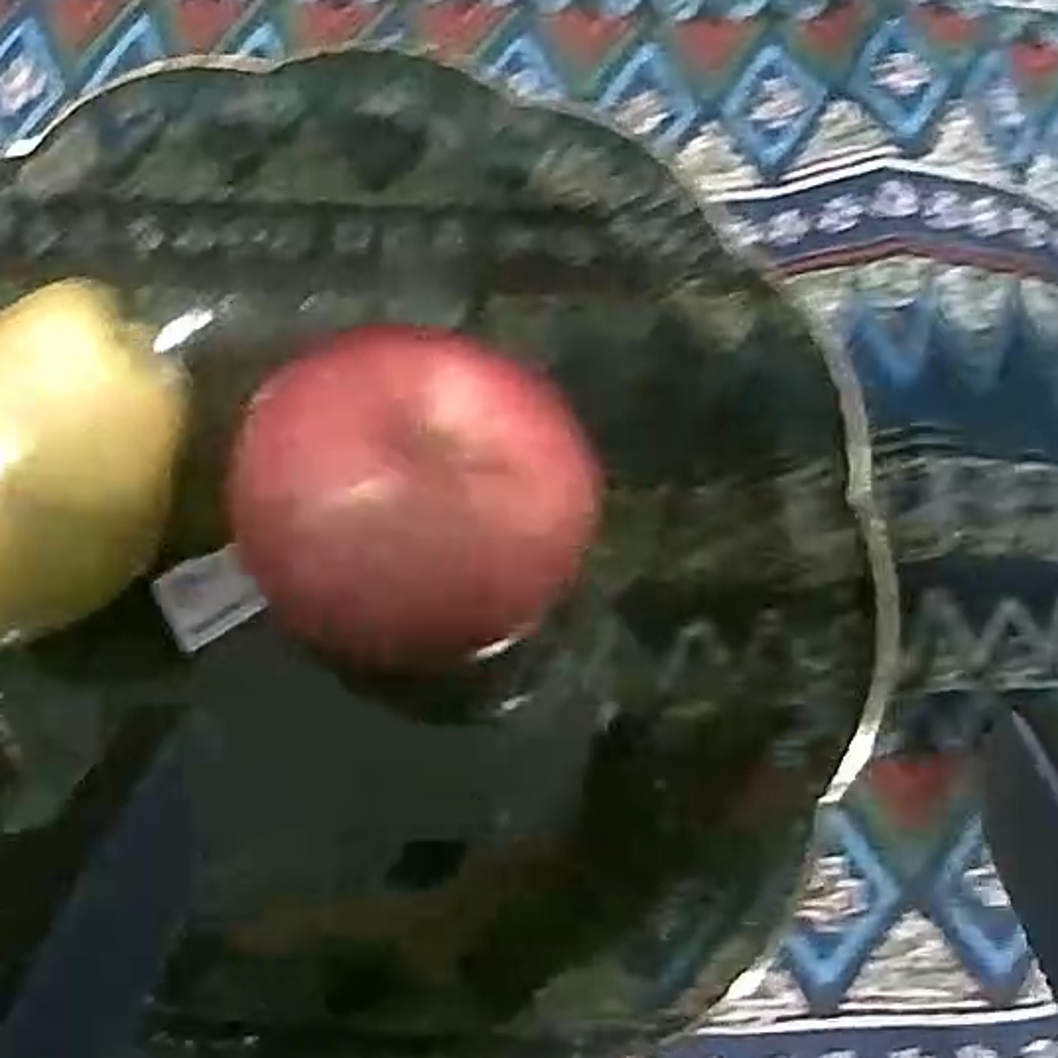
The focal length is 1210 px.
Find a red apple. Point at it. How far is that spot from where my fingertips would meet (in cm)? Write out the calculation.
Where the fingertips would meet: pixel (593, 705), depth ≈ 13.1 cm
Red apple: pixel (410, 479), depth ≈ 22.4 cm
Forward = object depth - fingertip depth = 22.4 - 13.1 = 9.3 cm
Right of the fingertips ≈ -3.4 cm
Down from the fingertips ≈ -1.8 cm
Total distance = sqrt(forward^2 + right^2 + down^2) = sqrt(9.3^2 + (-3.4)^2 + (-1.8)^2) = 10.1 cm
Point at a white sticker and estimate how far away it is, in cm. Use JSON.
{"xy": [203, 595], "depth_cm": 26.9}
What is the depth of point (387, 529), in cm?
21.9
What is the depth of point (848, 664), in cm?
23.1
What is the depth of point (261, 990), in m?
0.233
